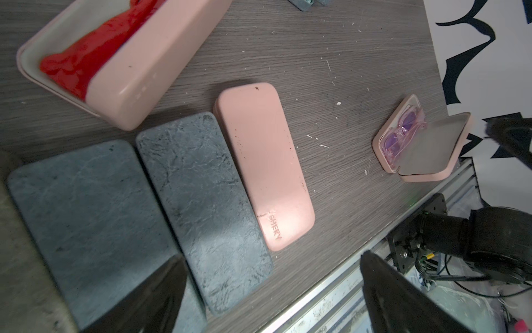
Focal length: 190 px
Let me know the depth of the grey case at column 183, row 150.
153 mm
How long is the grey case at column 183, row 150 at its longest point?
156 mm
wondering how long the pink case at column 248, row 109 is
159 mm
